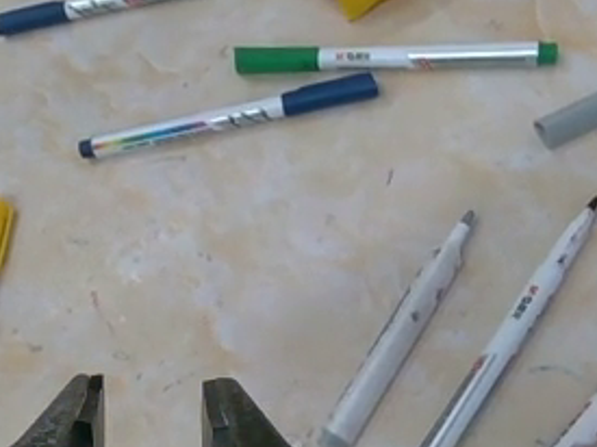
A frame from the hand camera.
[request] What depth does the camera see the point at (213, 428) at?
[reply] Roughly 121 millimetres.
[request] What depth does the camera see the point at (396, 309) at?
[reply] Roughly 344 millimetres.
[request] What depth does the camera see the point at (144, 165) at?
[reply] Roughly 402 millimetres.
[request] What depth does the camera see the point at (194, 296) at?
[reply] Roughly 371 millimetres.
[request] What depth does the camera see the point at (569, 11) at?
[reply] Roughly 390 millimetres.
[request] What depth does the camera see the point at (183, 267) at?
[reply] Roughly 377 millimetres.
